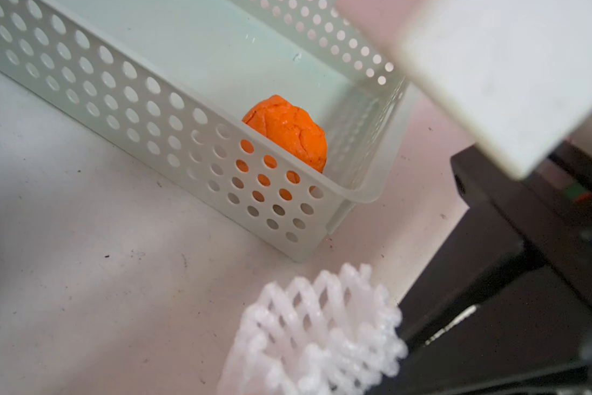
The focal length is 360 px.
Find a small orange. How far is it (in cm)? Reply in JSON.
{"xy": [276, 118], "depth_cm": 22.9}
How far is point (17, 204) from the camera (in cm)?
20.2
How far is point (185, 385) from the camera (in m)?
0.185
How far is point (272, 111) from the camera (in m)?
0.232
